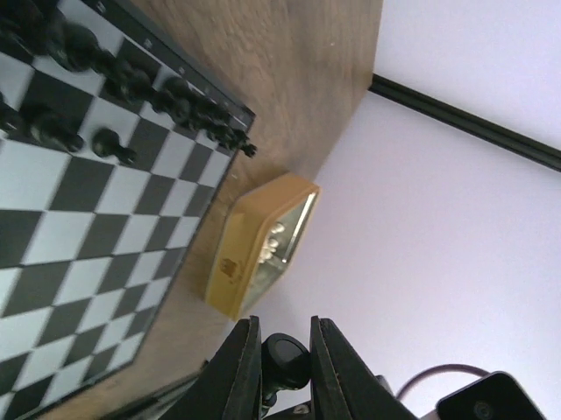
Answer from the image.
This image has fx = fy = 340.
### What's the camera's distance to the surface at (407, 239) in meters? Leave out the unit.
0.727

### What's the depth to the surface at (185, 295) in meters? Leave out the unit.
0.427

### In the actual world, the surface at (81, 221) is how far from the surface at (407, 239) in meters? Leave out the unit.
0.653

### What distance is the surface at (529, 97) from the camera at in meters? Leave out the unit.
0.622

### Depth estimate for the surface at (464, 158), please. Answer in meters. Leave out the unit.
0.751

